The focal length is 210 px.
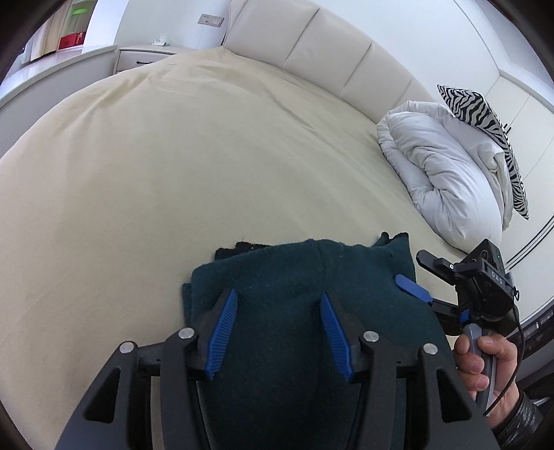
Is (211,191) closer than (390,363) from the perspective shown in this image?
No

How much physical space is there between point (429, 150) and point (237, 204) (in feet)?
2.058

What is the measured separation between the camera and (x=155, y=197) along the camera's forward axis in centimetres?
13.9

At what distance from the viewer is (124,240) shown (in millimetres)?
110

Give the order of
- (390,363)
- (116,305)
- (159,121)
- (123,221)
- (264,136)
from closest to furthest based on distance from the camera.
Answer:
(390,363) < (116,305) < (123,221) < (159,121) < (264,136)

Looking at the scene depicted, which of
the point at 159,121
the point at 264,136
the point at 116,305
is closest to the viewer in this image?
the point at 116,305

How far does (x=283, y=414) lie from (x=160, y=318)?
0.084m

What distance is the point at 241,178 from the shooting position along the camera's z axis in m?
0.199

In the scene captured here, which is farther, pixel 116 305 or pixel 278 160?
pixel 278 160

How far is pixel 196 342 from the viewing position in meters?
0.070

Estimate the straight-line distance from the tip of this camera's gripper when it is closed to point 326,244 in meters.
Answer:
0.061

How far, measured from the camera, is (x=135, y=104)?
19.2 centimetres

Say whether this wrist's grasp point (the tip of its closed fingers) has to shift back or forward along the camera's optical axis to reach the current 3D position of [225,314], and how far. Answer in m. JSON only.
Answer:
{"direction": "back", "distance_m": 0.039}

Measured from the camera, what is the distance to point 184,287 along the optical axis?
113mm

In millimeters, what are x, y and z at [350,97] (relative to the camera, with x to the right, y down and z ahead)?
(526, -1010, 1203)

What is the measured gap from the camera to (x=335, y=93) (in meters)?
1.182

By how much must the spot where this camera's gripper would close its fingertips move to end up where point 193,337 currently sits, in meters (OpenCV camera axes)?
(-0.032, 0.002, -0.060)

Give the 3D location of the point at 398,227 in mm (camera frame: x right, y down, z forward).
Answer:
(213, -20, 330)

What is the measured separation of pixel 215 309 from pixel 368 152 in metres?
0.664

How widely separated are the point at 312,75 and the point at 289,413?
1.541m

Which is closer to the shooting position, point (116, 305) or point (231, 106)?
point (116, 305)

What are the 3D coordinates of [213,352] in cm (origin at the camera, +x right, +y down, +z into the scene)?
(-2.4, 4.2, 6.8)

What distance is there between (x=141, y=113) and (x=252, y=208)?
0.630ft

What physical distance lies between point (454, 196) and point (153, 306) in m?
0.631

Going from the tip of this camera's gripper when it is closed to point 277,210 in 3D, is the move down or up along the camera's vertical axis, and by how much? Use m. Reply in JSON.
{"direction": "up", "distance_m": 0.062}

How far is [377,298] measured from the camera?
162 mm

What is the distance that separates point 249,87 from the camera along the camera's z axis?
0.426 metres
